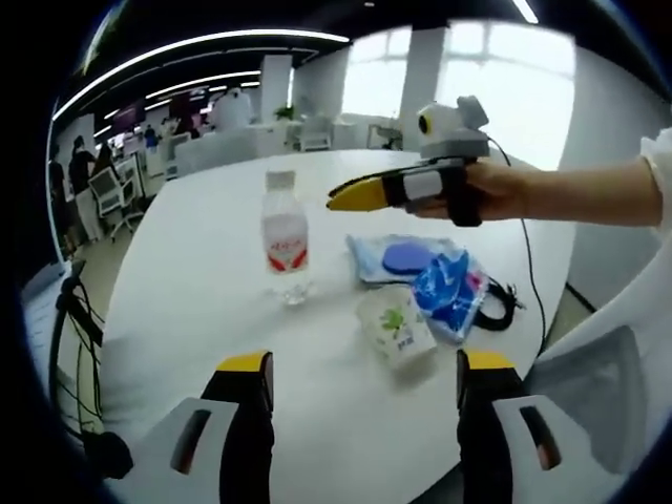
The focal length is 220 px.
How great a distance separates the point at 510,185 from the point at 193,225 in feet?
1.979

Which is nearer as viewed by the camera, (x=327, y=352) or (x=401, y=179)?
(x=401, y=179)

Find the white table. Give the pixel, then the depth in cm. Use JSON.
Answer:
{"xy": [210, 315], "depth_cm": 25.5}

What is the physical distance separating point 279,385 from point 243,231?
0.331 meters

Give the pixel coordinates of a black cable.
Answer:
[502, 305]

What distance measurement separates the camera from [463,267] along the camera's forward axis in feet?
1.048

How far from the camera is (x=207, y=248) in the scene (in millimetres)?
367

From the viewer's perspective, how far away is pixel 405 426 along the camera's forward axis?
0.177 meters

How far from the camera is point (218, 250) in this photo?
36.6 cm

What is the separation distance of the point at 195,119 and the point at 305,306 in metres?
3.390

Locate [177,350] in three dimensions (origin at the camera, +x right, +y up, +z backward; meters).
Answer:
(-0.231, -0.118, -0.201)

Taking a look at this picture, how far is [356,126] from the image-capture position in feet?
10.339

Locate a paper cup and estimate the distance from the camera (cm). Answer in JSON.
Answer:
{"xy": [396, 326], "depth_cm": 21.5}

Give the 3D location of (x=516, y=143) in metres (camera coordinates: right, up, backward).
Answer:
(1.710, 1.241, -1.704)

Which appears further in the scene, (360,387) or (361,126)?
(361,126)

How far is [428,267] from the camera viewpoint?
353mm

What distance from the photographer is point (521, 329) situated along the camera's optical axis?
0.282 m

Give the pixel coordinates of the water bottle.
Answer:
(285, 239)

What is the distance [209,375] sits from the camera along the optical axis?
0.621 ft

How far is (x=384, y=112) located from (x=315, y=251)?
141.35 inches

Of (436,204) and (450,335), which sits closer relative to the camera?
(436,204)
